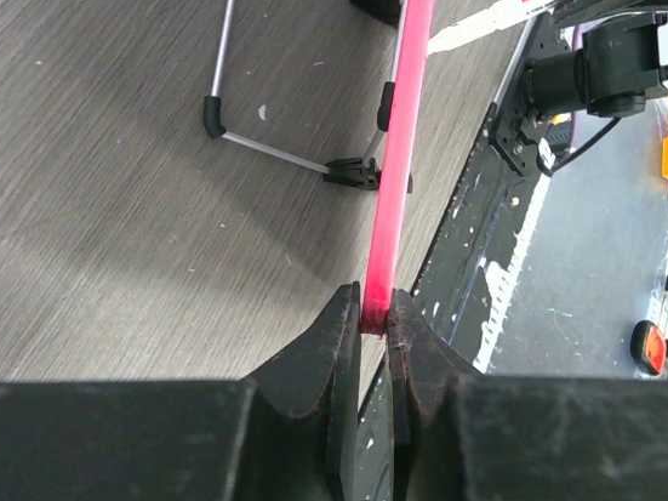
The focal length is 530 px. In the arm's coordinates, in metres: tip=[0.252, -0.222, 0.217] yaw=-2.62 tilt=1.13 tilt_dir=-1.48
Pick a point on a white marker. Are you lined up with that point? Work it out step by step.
White marker: pixel (527, 3)
Going straight down, the gripper lands at: (140, 289)
Offset right in the picture: about 0.061 m
Offset up in the picture: about 0.104 m
Picture right, in the arm's axes = (cos(yaw), sin(yaw)) = (cos(-2.62), sin(-2.62)) = (-0.867, -0.498)
Picture up, in the arm's axes = (-sin(yaw), cos(yaw)) = (0.498, -0.867)
Move = offset right * picture right + offset up * picture up = 0.061 * (-0.867, -0.498) + 0.104 * (0.498, -0.867) = (-0.001, -0.121) m
New position = tip + move = (0.252, -0.222) + (-0.001, -0.121) = (0.251, -0.343) m
Distance to move = sqrt((-0.001)^2 + (-0.121)^2) = 0.121 m
Lined up (within 0.02 m)? 0.121 >= 0.02, so no
